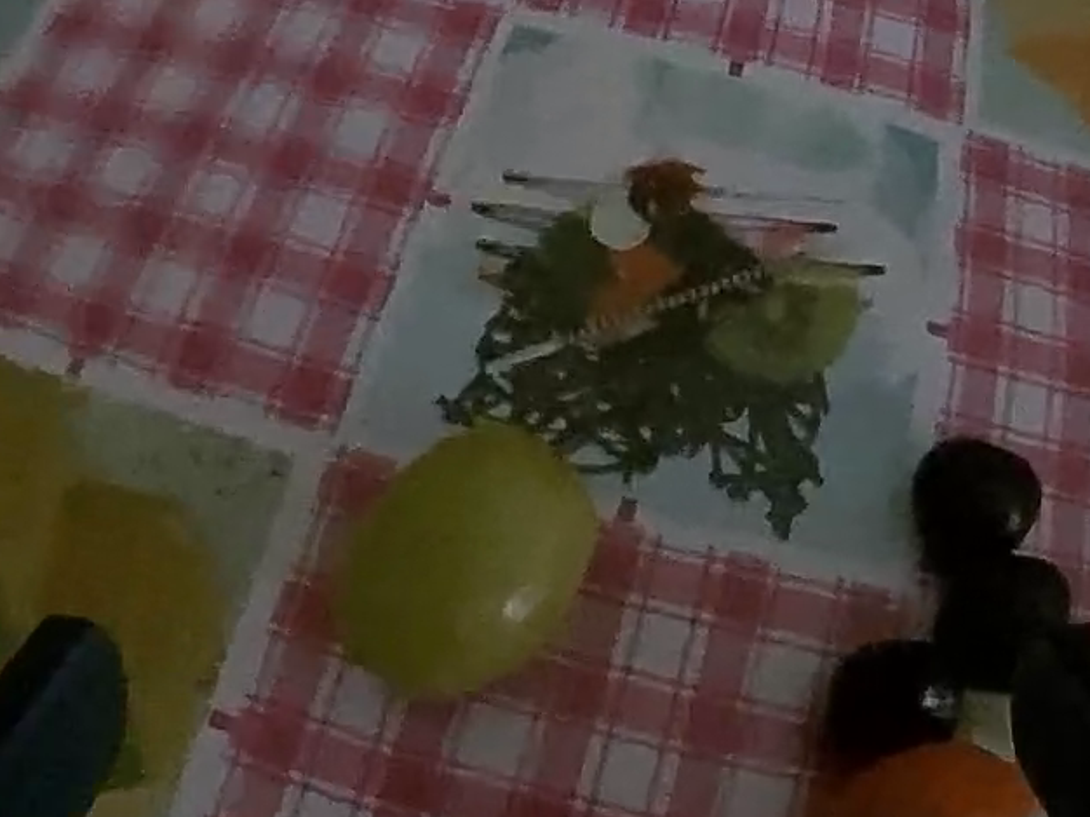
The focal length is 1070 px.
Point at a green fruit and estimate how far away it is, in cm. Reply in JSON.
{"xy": [458, 573], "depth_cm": 17.2}
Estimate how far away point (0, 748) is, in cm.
7.8
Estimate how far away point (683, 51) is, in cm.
27.0
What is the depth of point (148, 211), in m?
0.240
